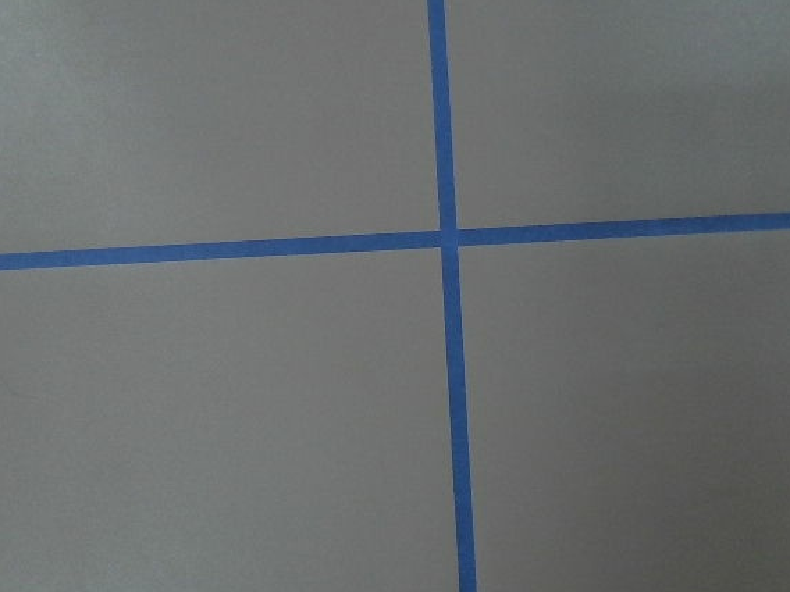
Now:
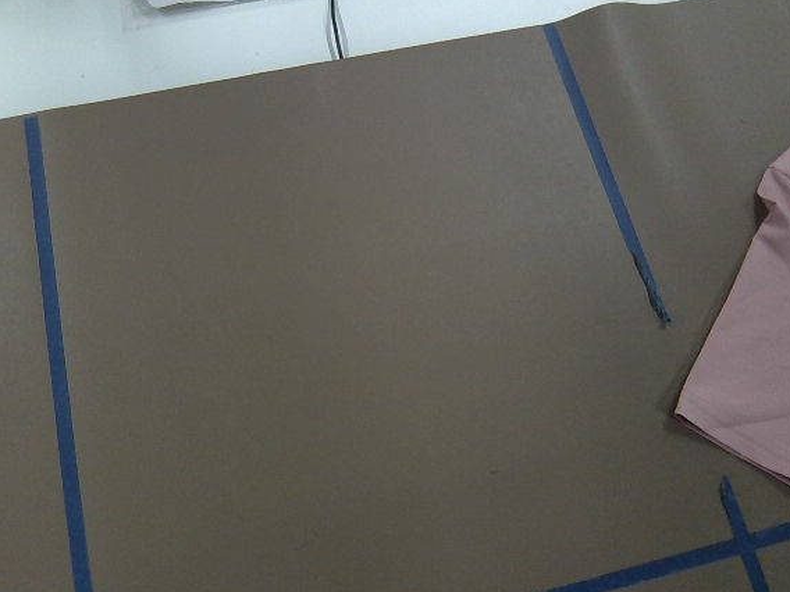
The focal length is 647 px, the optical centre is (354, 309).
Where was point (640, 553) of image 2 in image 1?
out of view
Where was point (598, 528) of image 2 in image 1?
out of view
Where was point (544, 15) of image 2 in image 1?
out of view
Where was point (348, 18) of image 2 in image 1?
out of view
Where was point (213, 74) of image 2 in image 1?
out of view
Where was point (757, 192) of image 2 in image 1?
out of view
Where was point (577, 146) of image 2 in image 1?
out of view
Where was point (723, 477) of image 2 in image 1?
out of view
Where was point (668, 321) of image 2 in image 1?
out of view
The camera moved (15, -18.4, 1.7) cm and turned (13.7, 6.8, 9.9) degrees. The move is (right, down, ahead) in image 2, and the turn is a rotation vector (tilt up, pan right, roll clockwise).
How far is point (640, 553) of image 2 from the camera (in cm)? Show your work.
Match in image 1: out of view, so can't triangulate
Depth by eye ≈ 40.0 cm
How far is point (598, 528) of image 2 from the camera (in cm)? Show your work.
Match in image 1: out of view, so can't triangulate
Depth by eye ≈ 40.3 cm
